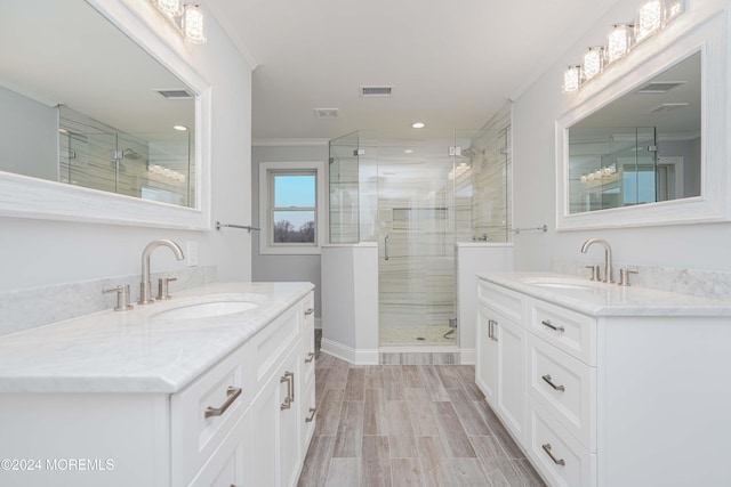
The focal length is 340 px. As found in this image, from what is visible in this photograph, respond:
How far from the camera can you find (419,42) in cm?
221

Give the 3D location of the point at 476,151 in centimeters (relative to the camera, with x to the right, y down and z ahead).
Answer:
(122, -101, 375)

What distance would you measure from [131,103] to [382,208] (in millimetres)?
2856

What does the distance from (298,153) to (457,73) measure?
2.40 meters

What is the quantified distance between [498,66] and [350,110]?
1.37 metres

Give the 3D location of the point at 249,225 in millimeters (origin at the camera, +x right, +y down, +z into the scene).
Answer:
(-826, -130, 2443)

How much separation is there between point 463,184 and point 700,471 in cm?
307

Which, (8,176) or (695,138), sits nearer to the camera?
(8,176)

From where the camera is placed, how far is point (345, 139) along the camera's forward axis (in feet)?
12.6

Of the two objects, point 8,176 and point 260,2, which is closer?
point 8,176

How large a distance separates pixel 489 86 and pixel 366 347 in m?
2.51

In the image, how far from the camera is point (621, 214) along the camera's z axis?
5.74ft

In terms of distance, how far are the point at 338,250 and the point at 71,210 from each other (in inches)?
99.3

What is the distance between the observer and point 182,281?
5.17ft

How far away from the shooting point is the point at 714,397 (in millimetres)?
1099

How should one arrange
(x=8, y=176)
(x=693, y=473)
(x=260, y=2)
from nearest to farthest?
(x=8, y=176) → (x=693, y=473) → (x=260, y=2)

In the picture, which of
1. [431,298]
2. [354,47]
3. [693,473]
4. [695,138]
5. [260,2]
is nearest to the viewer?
[693,473]

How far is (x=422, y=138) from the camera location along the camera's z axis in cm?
385

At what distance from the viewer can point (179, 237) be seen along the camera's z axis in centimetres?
159

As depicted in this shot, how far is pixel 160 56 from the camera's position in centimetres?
139

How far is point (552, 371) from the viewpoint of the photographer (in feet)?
4.65

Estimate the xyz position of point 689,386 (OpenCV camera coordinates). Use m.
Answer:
(1.05, 0.46, 1.11)

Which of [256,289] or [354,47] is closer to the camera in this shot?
[256,289]
